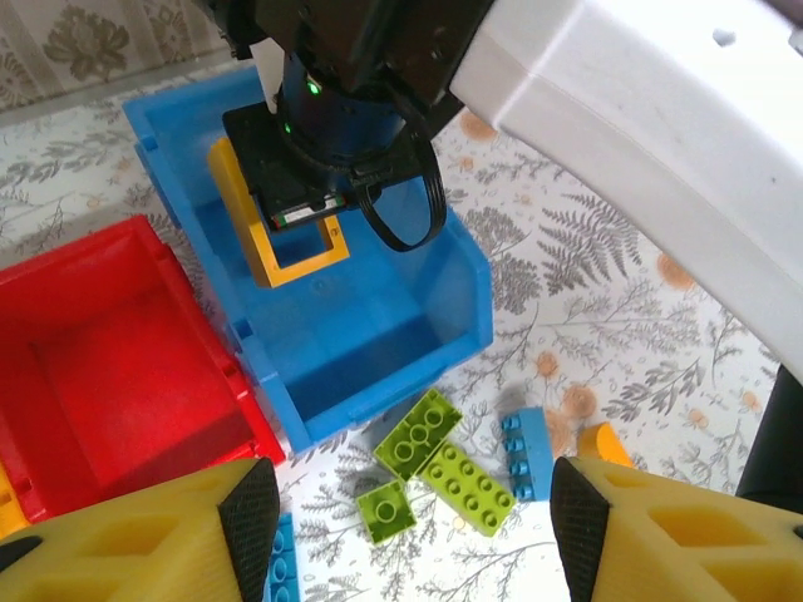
**What does the blue brick located at [522, 448] measure lengthwise?**
I'd say 62 mm.

**How much distance separates the camera from the blue bin located at [433, 329]?**
394 mm or so.

**I want to know how far the red bin located at [113, 376] is from the blue brick located at [522, 448].**
That's roughly 294 mm.

**Tell me the distance from the camera to the blue brick located at [522, 448].**
Estimated at 347 mm.

